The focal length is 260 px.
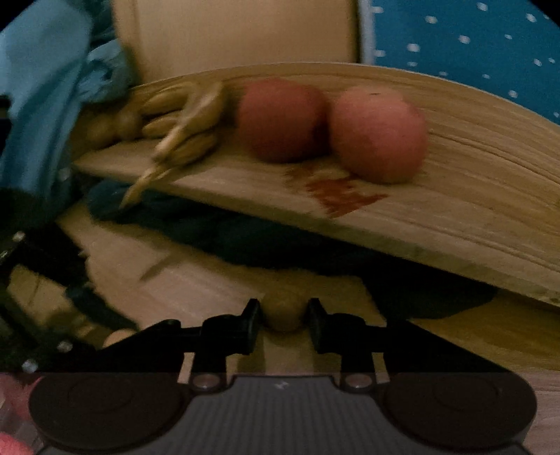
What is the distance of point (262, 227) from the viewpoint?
0.17 meters

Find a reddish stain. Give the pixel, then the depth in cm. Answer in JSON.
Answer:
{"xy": [343, 196], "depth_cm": 14.8}

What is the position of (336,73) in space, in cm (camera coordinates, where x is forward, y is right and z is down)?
(16.9, 4.3, -13.3)

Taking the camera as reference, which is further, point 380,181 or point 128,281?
point 128,281

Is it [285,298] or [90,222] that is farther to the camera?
[90,222]

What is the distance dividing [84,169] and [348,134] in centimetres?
33.8

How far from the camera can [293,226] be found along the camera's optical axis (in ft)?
0.52

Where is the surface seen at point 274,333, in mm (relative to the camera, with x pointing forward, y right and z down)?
(161, -5, 58)

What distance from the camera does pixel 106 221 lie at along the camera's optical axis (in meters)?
0.27

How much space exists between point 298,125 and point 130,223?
21.7 centimetres

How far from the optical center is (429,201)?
0.453ft

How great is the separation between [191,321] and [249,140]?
13.4 centimetres

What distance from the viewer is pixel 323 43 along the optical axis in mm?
167

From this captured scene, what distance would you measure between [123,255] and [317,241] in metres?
0.19

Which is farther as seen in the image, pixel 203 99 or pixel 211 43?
pixel 211 43

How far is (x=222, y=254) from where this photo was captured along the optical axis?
0.20m

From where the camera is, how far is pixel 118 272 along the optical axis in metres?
0.21

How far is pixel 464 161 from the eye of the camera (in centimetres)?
15.8
